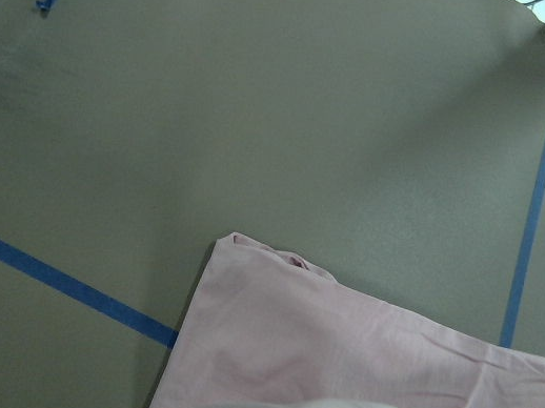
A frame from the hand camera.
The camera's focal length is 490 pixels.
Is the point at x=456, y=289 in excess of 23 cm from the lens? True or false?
True.

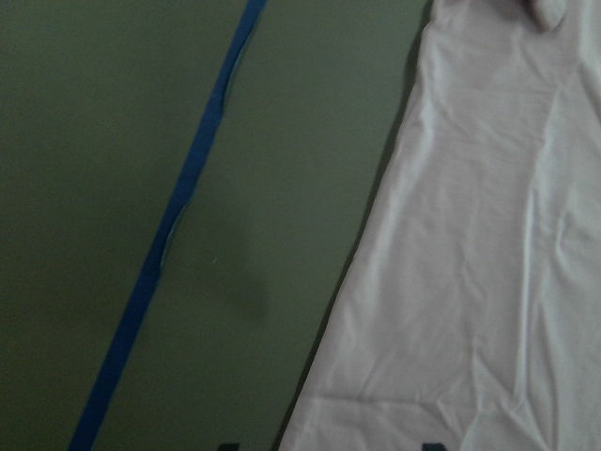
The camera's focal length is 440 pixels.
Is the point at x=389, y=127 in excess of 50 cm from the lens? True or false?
False.

